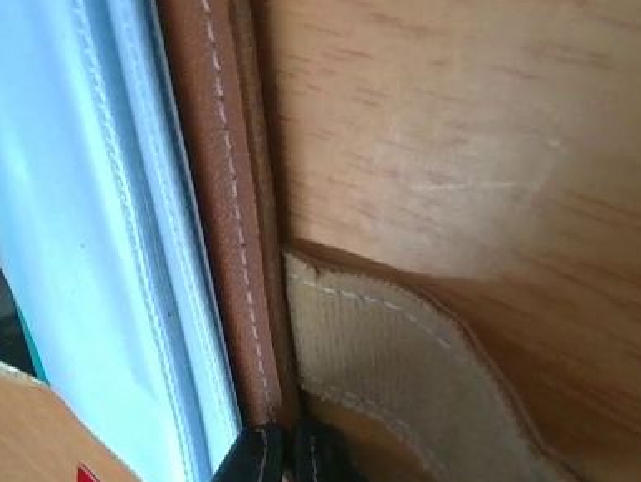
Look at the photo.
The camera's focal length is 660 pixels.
Would the point at <95, 82> be more than 3.1 centimeters from the camera in this shot? Answer yes or no.
=> Yes
please estimate depth for the point at <238, 314>
=> That's 8 centimeters.
What distance is the point at <269, 276> from the camera at?
=> Close to 8 centimeters.
